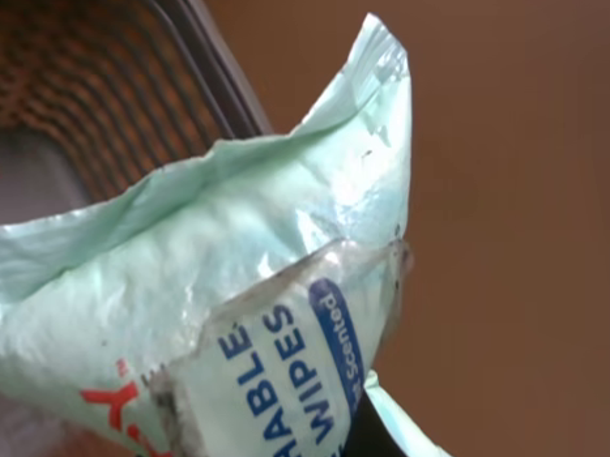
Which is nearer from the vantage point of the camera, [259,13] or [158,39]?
[158,39]

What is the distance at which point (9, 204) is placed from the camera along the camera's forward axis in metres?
0.409

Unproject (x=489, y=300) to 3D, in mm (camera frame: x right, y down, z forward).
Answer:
(272, 108, 648)

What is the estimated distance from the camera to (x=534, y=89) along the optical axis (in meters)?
0.522

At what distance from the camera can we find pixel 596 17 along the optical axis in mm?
475

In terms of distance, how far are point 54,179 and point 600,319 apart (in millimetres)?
708

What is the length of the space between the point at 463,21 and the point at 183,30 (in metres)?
0.350

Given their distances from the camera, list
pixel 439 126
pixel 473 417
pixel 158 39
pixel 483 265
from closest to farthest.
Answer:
pixel 158 39 < pixel 439 126 < pixel 483 265 < pixel 473 417

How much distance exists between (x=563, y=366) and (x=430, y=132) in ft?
1.281

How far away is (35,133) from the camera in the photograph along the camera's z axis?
44.7 centimetres

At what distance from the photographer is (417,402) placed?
784mm

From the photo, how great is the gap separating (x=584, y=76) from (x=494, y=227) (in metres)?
0.209

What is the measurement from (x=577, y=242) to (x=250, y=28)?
1.809 ft

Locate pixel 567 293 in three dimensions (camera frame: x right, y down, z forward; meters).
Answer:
(0.354, 0.087, 0.595)

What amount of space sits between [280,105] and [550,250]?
0.440 metres

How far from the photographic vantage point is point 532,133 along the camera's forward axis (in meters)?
0.541

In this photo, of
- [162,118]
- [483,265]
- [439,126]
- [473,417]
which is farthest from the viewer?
[473,417]

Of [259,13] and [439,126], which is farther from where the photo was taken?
[259,13]

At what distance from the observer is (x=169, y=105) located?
39.2 cm

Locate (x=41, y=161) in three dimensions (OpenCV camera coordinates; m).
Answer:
(-0.293, -0.075, 0.449)

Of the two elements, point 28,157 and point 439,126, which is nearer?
point 28,157

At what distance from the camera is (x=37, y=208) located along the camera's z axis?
1.405ft

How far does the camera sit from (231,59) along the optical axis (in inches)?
14.67
